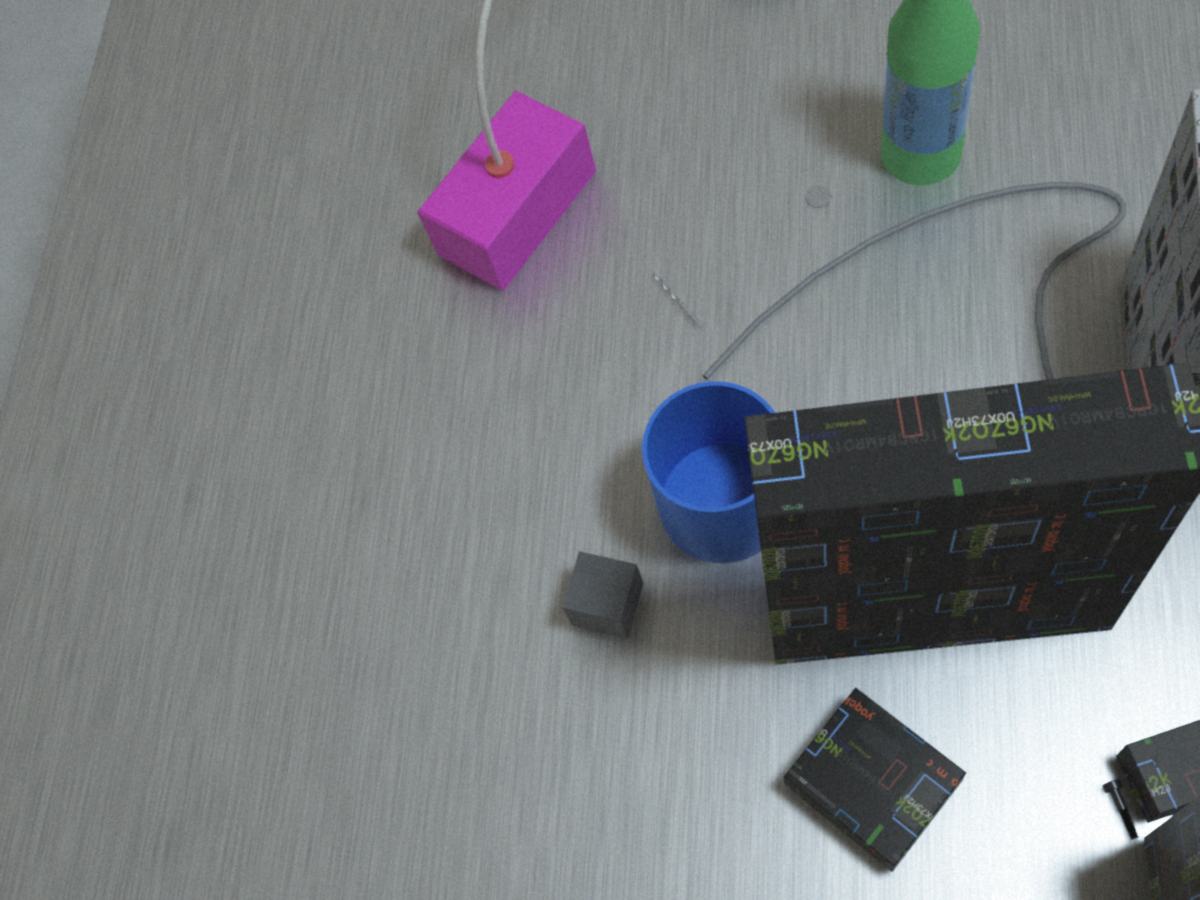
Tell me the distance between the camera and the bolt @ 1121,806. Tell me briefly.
I'd say 85.8cm.
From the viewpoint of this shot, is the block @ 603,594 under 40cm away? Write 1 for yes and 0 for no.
0
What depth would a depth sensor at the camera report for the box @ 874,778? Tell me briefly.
Somewhere near 86.6cm.
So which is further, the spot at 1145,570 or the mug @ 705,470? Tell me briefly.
My answer is the mug @ 705,470.
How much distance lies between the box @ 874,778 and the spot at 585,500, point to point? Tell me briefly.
Around 27.6cm, point to point.
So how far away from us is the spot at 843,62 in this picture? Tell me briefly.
About 111.5cm.
